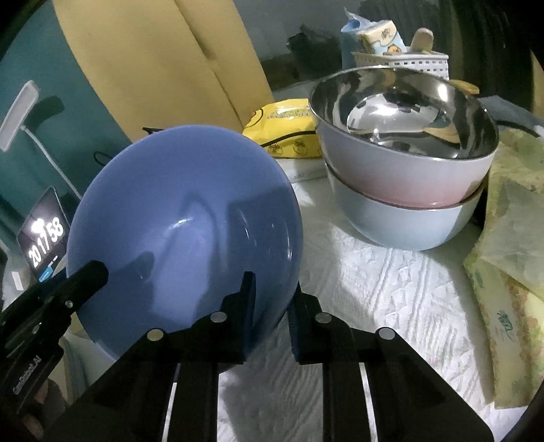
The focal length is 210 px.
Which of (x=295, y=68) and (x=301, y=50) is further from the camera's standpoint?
(x=295, y=68)

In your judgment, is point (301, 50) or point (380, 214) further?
point (301, 50)

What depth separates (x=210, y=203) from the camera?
6.95 inches

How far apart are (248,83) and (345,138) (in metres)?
0.214

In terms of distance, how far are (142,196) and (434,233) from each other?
215 mm

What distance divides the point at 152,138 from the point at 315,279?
168 millimetres

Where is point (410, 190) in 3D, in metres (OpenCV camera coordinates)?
(0.059, -0.013, 0.073)

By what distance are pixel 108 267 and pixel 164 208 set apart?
7.5 centimetres

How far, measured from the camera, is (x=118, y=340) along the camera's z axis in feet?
0.316

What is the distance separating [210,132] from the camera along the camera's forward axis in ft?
0.460

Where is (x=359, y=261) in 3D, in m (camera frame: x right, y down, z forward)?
(0.067, 0.030, 0.143)

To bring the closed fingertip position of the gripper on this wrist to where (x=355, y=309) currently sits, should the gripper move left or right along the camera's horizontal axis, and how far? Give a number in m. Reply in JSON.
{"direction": "right", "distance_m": 0.056}

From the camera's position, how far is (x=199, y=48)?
0.574 feet

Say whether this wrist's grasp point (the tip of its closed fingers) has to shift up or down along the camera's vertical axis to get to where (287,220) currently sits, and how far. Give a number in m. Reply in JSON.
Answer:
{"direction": "up", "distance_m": 0.037}

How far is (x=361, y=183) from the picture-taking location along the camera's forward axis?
92 mm

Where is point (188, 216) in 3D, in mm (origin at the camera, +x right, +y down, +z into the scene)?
(-74, -5, 183)

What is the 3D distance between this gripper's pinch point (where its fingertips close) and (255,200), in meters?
0.056

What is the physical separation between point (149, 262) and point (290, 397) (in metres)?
0.157

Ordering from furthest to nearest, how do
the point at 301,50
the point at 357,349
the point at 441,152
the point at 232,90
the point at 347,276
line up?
the point at 301,50
the point at 232,90
the point at 347,276
the point at 441,152
the point at 357,349

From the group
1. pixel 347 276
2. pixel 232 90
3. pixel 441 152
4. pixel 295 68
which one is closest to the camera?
pixel 441 152

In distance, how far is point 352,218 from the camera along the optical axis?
12.9 centimetres

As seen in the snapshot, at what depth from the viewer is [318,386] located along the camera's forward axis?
0.317 ft

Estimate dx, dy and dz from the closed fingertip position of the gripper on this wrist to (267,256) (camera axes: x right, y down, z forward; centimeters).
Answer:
(-0.2, -1.4, 0.9)

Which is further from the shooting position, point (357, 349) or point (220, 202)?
point (220, 202)

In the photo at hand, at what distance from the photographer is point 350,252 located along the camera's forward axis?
0.151 m

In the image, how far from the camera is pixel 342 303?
12.8 centimetres

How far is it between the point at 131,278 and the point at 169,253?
0.143 feet
